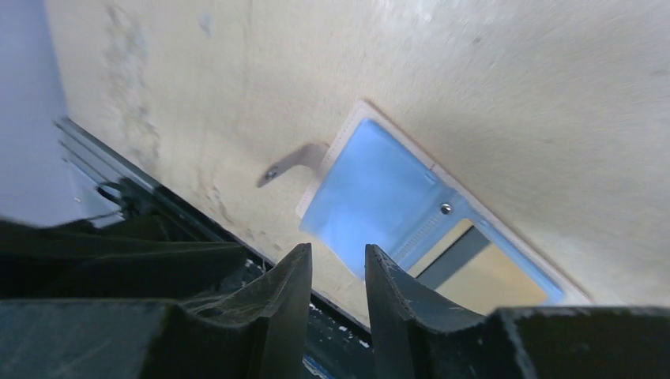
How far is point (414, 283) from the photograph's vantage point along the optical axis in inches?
3.81

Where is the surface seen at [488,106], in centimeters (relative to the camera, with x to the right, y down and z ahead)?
(7.0, -4.2, 16.3)

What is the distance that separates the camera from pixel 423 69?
0.577 ft

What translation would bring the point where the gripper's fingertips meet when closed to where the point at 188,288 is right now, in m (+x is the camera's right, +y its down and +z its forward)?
(-0.070, 0.018, 0.012)

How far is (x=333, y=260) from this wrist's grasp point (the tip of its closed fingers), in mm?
114

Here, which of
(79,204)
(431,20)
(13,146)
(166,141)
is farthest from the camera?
(79,204)

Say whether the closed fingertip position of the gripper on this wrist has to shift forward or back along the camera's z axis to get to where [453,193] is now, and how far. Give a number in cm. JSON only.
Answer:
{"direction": "forward", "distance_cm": 3.6}

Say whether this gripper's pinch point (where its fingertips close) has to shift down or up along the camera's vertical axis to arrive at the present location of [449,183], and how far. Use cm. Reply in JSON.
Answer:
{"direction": "up", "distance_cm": 3.2}

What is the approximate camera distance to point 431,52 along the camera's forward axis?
171 millimetres

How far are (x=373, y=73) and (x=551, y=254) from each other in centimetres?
13.2

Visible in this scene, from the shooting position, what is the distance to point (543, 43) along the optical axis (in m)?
0.143

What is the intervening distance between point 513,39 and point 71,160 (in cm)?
63.8

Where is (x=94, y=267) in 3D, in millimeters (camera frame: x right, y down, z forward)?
(-95, 28, 130)

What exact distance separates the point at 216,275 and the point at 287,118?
0.404 ft

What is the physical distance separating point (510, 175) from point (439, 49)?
0.071 m

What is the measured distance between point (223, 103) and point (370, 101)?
0.140 m

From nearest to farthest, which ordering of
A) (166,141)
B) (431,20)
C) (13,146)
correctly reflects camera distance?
(431,20) < (166,141) < (13,146)

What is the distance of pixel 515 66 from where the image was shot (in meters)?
0.151

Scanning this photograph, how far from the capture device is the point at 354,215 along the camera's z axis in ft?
0.755

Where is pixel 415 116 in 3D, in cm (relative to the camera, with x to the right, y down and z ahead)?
(4.0, -4.2, 18.6)

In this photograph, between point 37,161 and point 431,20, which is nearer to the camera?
point 431,20

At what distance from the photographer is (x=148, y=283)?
147 millimetres

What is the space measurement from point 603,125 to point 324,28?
15.1 cm

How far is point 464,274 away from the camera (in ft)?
0.643

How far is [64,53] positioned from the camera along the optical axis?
0.444m

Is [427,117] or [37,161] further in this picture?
[37,161]
